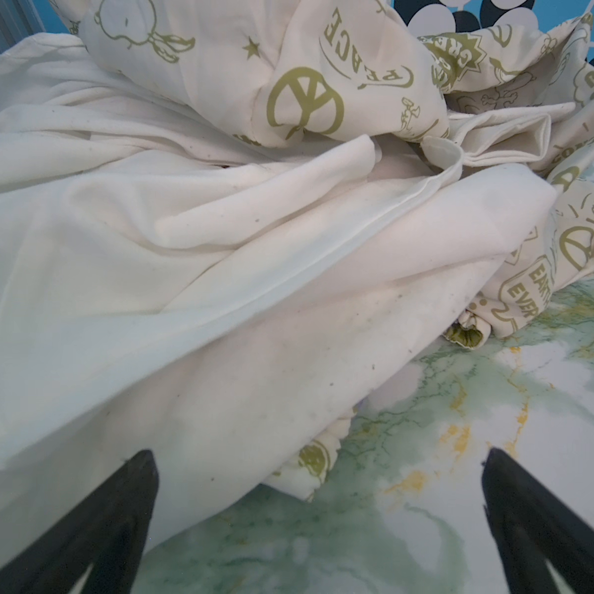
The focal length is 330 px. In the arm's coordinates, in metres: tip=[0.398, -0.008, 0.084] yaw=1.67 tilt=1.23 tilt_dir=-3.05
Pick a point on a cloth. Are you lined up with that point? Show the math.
Cloth: pixel (87, 298)
Where the gripper would land if it went straight down: (313, 494)
Offset right in the picture ≈ -0.082 m
Offset up in the picture ≈ 0.049 m
Picture right, in the arm's axes = (cos(yaw), sin(yaw)) = (cos(1.67), sin(1.67)) = (-0.099, 0.995)
Picture up, in the arm's axes = (-sin(yaw), cos(yaw)) = (-0.995, -0.099)
Move = offset right × picture right + offset up × picture up = -0.082 × (-0.099, 0.995) + 0.049 × (-0.995, -0.099) = (-0.041, -0.086) m
Goal = tip + move = (0.398, -0.008) + (-0.041, -0.086) = (0.357, -0.094) m
Distance to move = √((-0.041)² + (-0.086)²) = 0.095 m
Lined up (within 0.02 m)? 0.095 ≥ 0.02, so no
